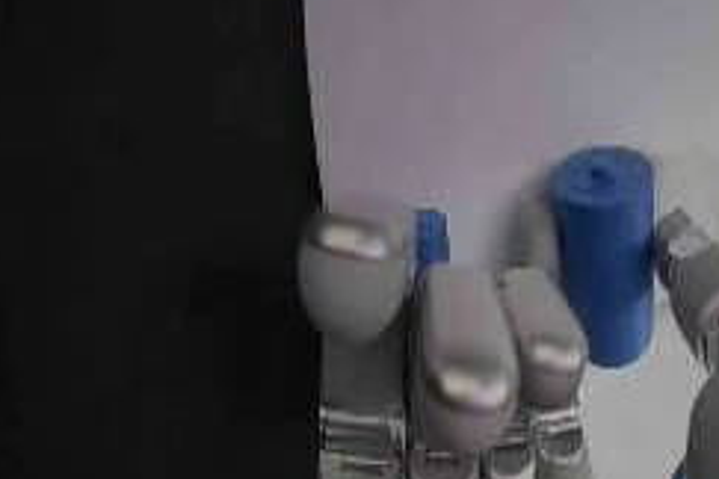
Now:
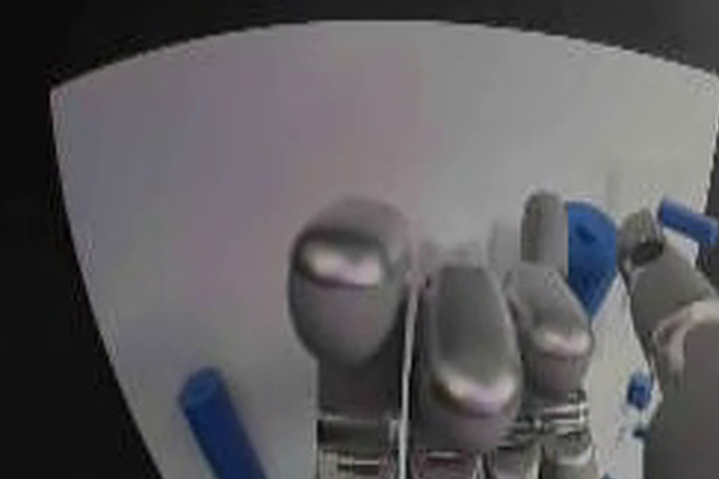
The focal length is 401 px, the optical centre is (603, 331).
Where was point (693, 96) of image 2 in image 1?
out of view
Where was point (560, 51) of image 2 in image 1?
out of view
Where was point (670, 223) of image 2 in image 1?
out of view
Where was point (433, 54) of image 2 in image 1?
out of view
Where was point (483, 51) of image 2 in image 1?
out of view
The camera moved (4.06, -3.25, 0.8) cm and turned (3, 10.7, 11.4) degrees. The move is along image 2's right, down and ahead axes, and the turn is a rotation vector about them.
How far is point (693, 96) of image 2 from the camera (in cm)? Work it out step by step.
Match in image 1: out of view, so can't triangulate
Estimated depth ≈ 26.7 cm
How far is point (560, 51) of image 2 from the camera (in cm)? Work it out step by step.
Match in image 1: out of view, so can't triangulate
Estimated depth ≈ 16.0 cm
